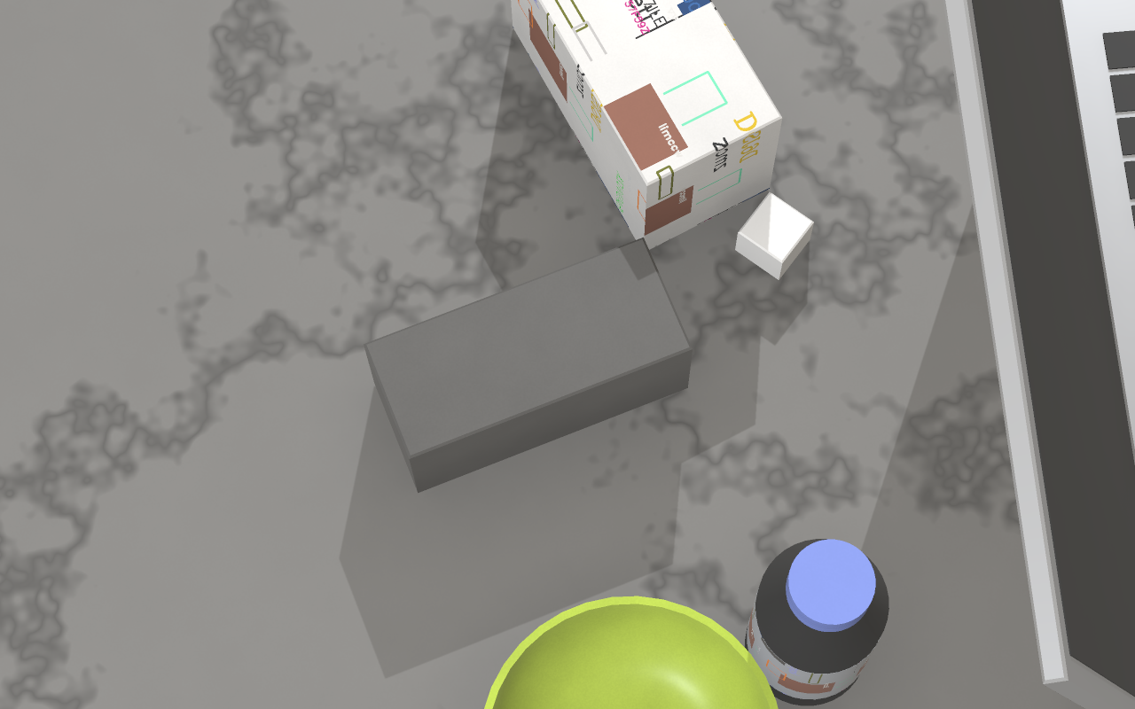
straight-line distance the bottle at <817, 620> to the block at <774, 236>: 8 inches
the bottle at <817, 620> camera depth: 35 inches
estimated 3D distance, the spot at <584, 134> to the spot at <1107, 564>: 11 inches
the block at <774, 236> camera depth: 40 inches
